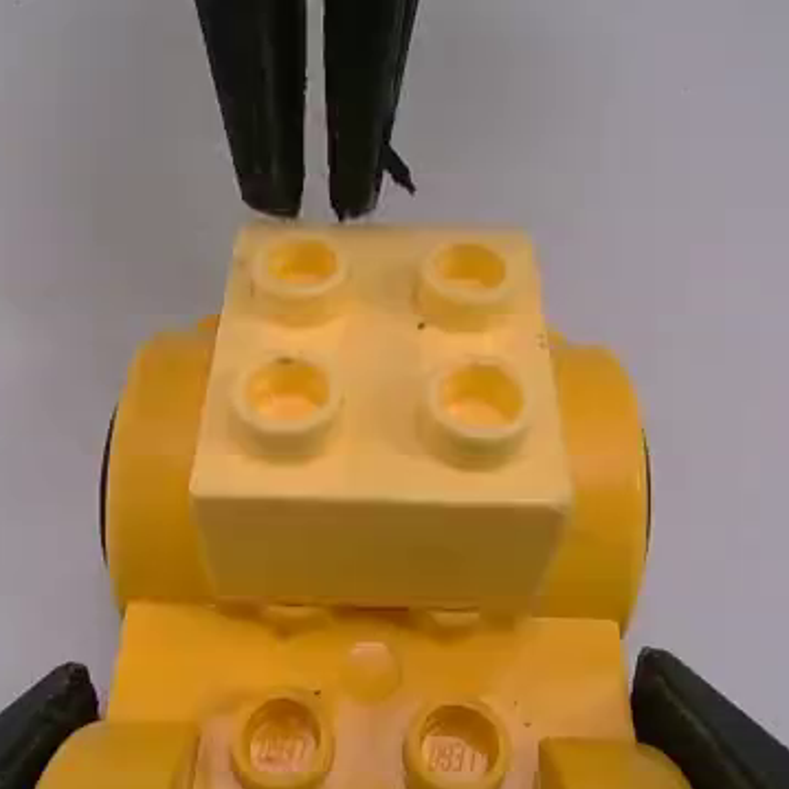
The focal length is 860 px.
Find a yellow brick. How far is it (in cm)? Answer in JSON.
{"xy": [379, 467], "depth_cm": 7.0}
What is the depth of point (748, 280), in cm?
14.8
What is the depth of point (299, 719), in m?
0.078
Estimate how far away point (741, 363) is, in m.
0.137
